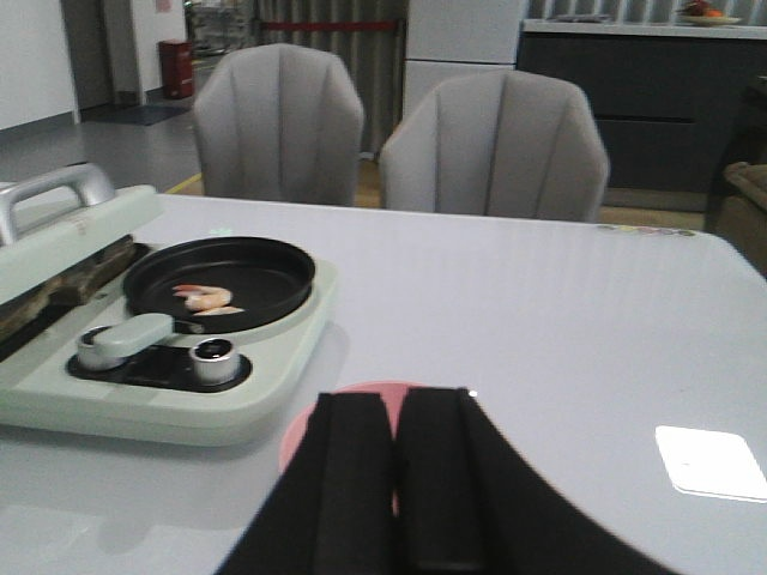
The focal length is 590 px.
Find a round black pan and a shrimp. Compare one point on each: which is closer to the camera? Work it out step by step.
Round black pan: pixel (267, 274), depth: about 57.6 cm
Shrimp: pixel (204, 298), depth: about 50.4 cm
Compare the depths: 50.4 < 57.6
Closer to the camera: shrimp
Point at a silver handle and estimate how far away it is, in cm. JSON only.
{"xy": [86, 179], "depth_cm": 50.8}
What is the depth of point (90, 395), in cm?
39.6
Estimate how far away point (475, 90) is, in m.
1.336
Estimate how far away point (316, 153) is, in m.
1.810
